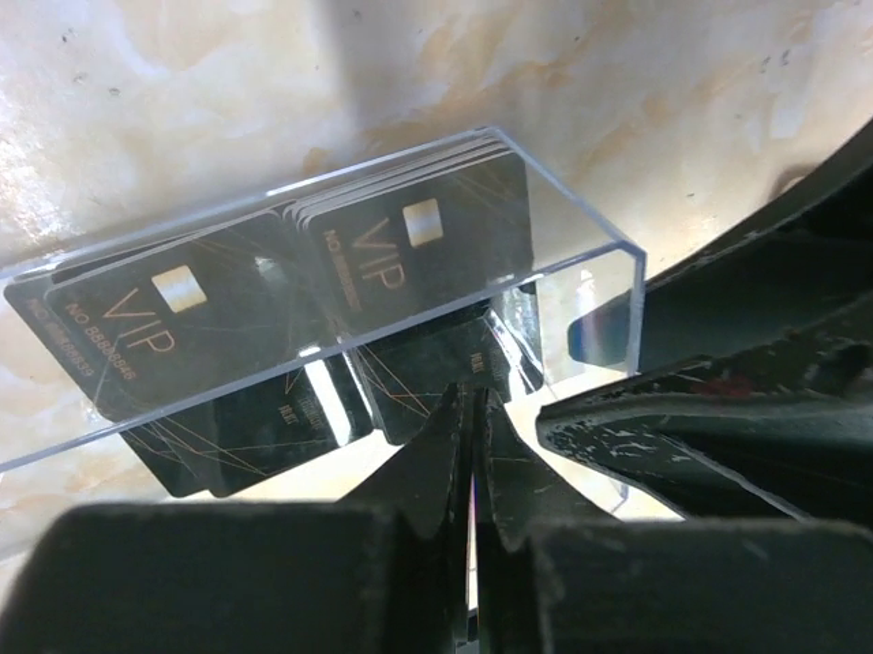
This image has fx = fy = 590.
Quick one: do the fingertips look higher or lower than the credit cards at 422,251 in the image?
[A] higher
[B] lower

B

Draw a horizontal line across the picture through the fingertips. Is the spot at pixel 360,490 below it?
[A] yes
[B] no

A

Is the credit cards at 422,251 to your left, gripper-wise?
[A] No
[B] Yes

B

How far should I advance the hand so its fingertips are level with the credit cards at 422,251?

2.9 cm

